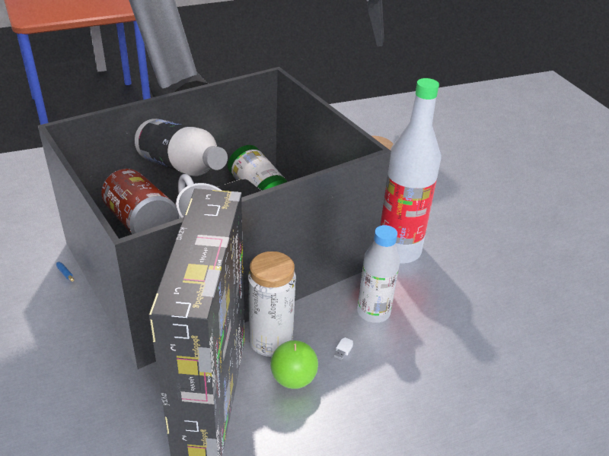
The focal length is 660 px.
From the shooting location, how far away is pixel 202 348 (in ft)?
2.064

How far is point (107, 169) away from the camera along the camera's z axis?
102.7 centimetres

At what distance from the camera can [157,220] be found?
838mm

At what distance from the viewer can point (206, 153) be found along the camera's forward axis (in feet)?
2.810

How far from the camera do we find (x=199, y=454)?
747mm

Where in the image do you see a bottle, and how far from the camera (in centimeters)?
[413, 175], 95.9 centimeters

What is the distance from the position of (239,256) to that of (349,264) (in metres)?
0.275

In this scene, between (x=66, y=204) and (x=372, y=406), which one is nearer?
(x=372, y=406)

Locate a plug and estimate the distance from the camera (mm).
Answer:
(343,348), 915 mm

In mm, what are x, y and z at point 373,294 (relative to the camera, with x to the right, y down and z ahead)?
(97, 94, 930)

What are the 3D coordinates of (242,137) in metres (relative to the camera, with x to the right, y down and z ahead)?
(-0.108, -0.156, 1.142)

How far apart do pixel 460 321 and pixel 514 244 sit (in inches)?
8.64

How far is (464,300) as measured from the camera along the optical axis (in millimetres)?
1008

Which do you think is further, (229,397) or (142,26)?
(142,26)

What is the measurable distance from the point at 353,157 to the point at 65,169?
1.341 feet

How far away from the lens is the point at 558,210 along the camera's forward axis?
1197mm

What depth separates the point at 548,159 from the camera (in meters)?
1.332

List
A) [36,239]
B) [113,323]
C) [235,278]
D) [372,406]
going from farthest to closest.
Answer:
[36,239], [113,323], [372,406], [235,278]

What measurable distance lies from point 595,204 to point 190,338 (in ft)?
2.928
